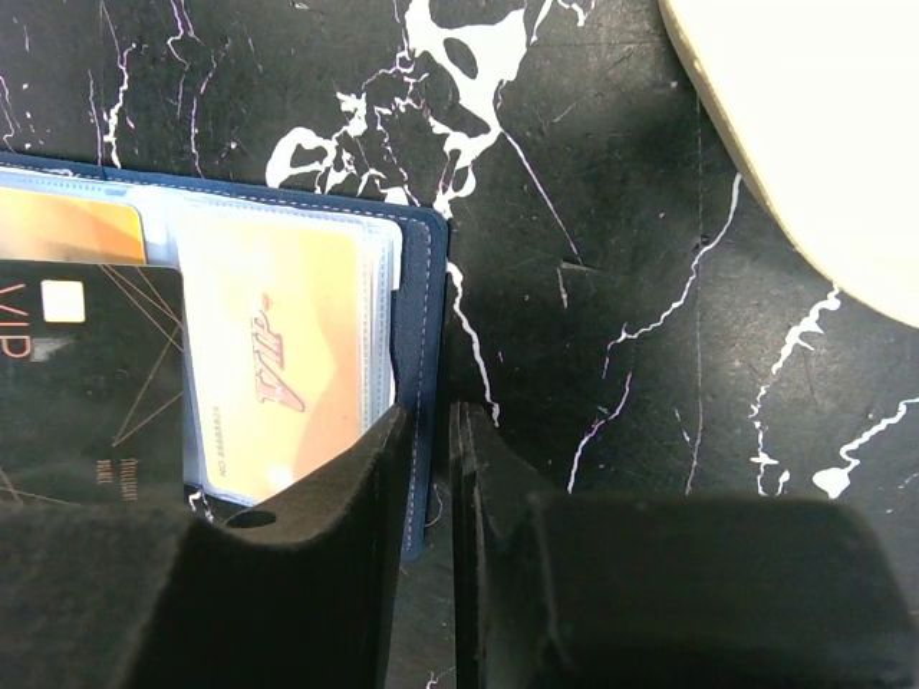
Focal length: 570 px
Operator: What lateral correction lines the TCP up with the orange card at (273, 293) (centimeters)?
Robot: left 4.0 centimeters
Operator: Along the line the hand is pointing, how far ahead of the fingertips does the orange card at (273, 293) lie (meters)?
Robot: roughly 0.023 meters
